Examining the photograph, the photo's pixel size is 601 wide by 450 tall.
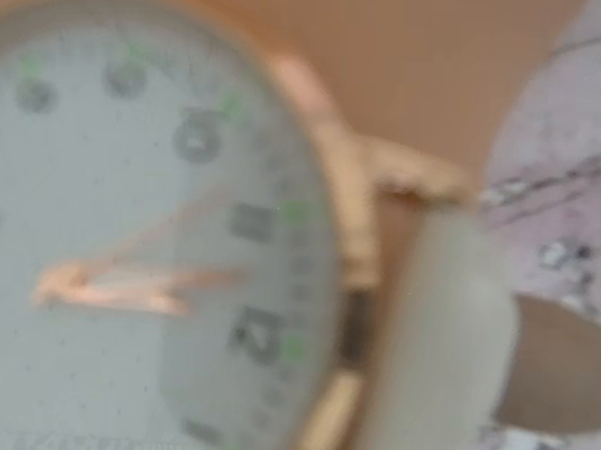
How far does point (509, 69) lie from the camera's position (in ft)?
0.303

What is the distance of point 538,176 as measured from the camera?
9.6 cm

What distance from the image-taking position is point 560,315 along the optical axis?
9.9 centimetres

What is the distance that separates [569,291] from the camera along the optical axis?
3.90 inches
